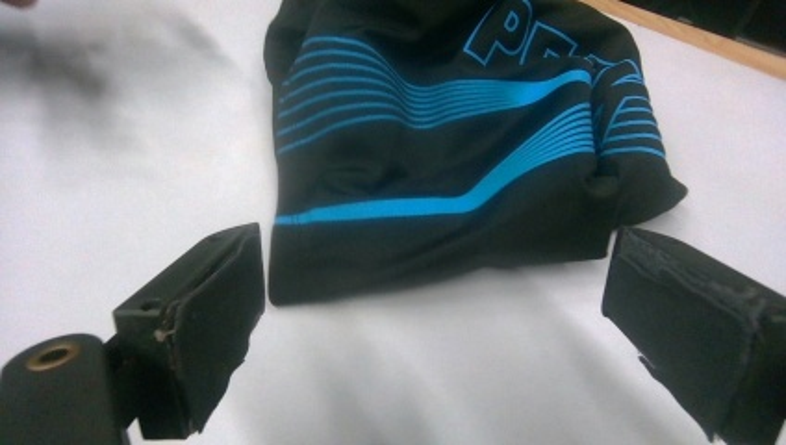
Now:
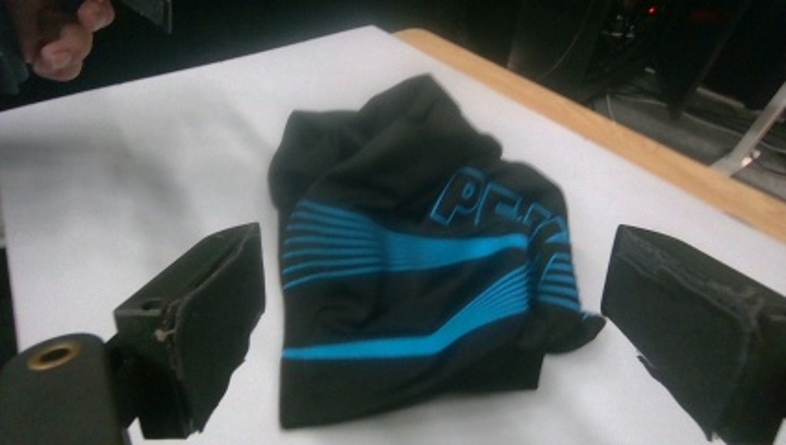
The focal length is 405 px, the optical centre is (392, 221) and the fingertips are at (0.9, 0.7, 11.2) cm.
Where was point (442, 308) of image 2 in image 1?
[477, 164]
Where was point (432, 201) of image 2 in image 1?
[465, 35]
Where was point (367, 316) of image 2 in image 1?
[382, 174]
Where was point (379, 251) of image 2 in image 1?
[396, 97]
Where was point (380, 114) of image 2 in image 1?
out of view
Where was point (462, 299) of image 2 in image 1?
[506, 147]
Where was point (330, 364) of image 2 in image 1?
[335, 226]
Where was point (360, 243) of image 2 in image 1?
[371, 82]
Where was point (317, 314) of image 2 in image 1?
[318, 175]
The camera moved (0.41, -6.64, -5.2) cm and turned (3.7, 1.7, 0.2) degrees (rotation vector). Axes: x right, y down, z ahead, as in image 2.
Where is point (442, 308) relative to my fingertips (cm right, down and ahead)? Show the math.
In image 1: (477, 164)
Lens distortion: small
With the camera's turn undone = (477, 164) rotated by (-3.7, -1.7, -0.2) degrees = (464, 190)
Parallax in y = 190 − 308 = -118 px
Pixels from centre = 190 − 221 = -31 px
Depth = (focal length × move down − pixels from centre × move ahead) ÷ parallax = (405 × (-6.64) − (-31) × (-5.2)) ÷ (-118) = (-2689.2 − 161.2) ÷ (-118) = -2850.4 ÷ (-118) = 24.2 cm
Right of the camera = (x − centre x) × depth ÷ focal length = (442 − 392) × 24.2 ÷ 405 = 3.0 cm
Down from the camera = (y − centre y) × depth ÷ focal length = (308 − 221) × 24.2 ÷ 405 = 5.2 cm
From the fingertips = (right, down, depth) − fingertips = (3.0, 5.2, 24.2) − (0.9, 0.7, 11.2) = (2.1, 4.5, 13.0) cm
Between the fingers? no
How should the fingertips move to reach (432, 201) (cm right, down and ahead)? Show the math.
In image 1: (465, 35)
Lens distortion: small
With the camera's turn undone = (465, 35) rotated by (-3.7, -1.7, -0.2) degrees = (450, 66)
Parallax in y = 66 − 201 = -135 px
Pixels from centre = 66 − 221 = -155 px
Depth = (focal length × move down − pixels from centre × move ahead) ÷ parallax = (405 × (-6.64) − (-155) × (-5.2)) ÷ (-135) = (-2689.2 − 806) ÷ (-135) = -3495.2 ÷ (-135) = 25.9 cm
Right of the camera = (x − centre x) × depth ÷ focal length = (432 − 392) × 25.9 ÷ 405 = 2.6 cm
Down from the camera = (y − centre y) × depth ÷ focal length = (201 − 221) × 25.9 ÷ 405 = -1.3 cm
From the fingertips = (right, down, depth) − fingertips = (2.6, -1.3, 25.9) − (0.9, 0.7, 11.2) = (1.7, -2.0, 14.7) cm
Between the fingers? no
